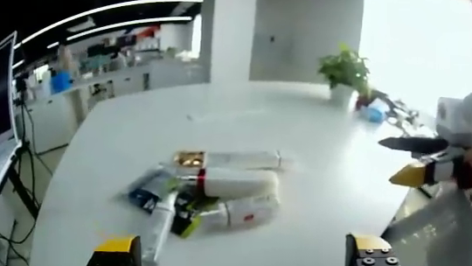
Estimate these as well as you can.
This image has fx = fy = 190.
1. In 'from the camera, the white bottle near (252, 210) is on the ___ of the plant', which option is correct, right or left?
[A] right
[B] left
[B]
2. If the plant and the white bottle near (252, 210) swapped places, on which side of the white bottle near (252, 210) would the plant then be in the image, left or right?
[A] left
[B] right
[A]
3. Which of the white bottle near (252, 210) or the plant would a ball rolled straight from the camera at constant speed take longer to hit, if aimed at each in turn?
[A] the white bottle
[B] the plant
[B]
